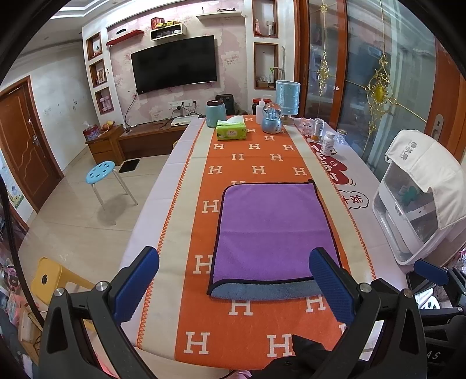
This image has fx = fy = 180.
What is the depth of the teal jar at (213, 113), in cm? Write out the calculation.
Physical size ≈ 10.8 cm
Edges: (205, 114), (226, 113)
Size in pixels = √((226 - 205)² + (114 - 113)²) = 21 px
Distance = focal length · physical size / size in pixels = 180 · 10.8 / 21 = 92.6 cm
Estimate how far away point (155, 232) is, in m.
0.436
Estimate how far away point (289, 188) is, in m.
0.530
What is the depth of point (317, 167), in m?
0.621
